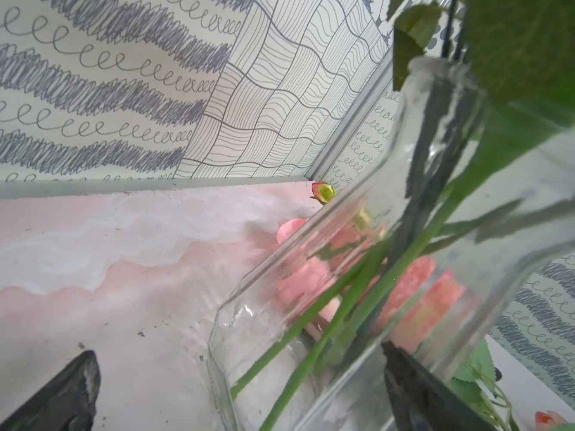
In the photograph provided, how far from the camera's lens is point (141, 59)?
212 millimetres

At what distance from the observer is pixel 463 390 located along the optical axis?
239mm

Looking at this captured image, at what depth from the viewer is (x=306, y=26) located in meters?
0.341

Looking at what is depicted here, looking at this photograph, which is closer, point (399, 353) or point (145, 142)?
point (399, 353)

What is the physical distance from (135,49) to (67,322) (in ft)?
0.607

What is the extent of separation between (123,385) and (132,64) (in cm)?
20.9

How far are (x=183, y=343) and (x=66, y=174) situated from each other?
6.78 inches

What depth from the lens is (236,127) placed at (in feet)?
1.190

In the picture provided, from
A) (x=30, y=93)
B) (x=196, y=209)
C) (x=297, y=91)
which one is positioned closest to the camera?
(x=30, y=93)

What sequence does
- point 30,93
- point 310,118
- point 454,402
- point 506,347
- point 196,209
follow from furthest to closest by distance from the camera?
point 506,347 → point 310,118 → point 196,209 → point 30,93 → point 454,402

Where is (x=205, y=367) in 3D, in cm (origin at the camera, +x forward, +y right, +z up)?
(17.2, -5.0, -8.5)

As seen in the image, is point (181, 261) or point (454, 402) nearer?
point (454, 402)

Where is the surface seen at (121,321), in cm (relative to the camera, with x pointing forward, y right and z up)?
(15.8, -9.7, -5.8)

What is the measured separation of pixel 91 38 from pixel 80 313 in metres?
0.168

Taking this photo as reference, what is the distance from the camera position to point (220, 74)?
0.285m

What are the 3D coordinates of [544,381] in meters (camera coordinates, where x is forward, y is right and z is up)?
(0.553, 0.407, -0.250)

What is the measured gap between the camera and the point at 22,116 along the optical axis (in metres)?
0.172

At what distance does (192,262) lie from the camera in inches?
9.02

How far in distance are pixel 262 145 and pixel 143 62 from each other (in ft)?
0.779

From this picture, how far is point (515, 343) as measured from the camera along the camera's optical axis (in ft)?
1.851

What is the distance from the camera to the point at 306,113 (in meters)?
0.478

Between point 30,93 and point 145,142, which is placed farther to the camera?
point 145,142

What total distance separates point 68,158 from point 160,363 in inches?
6.94
